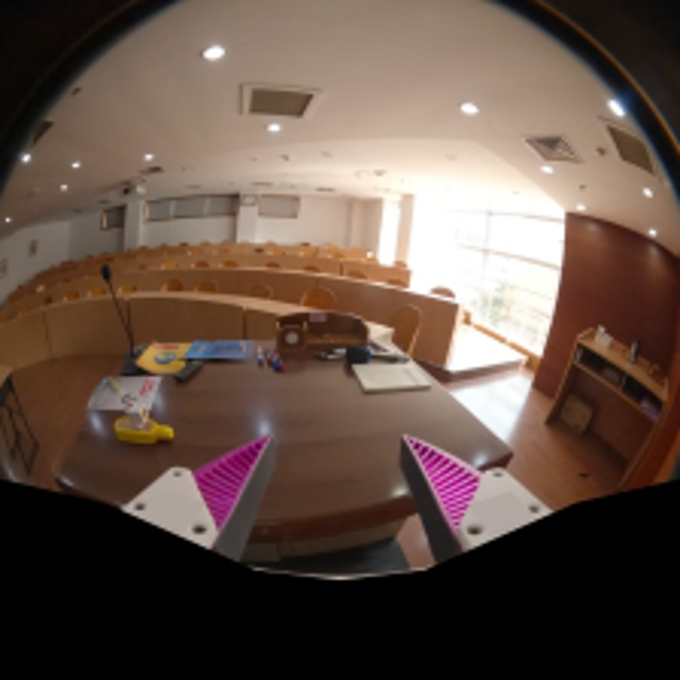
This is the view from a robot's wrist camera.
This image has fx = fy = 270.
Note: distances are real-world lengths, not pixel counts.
Let me check the distance from the point at column 399, row 314 to the point at column 162, row 235. Use a full sentence.
The segment joining the point at column 399, row 314 and the point at column 162, row 235 has a length of 23.5 ft.
Quick one: depth of the point at column 159, row 150? Use a full sentence.
Along the camera's viewing axis, the point at column 159, row 150 is 5.7 ft out.
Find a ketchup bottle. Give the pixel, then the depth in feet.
The camera can't see the ketchup bottle from here.
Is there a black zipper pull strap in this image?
No
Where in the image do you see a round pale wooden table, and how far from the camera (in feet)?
I can't answer that: there isn't a round pale wooden table in the photo.
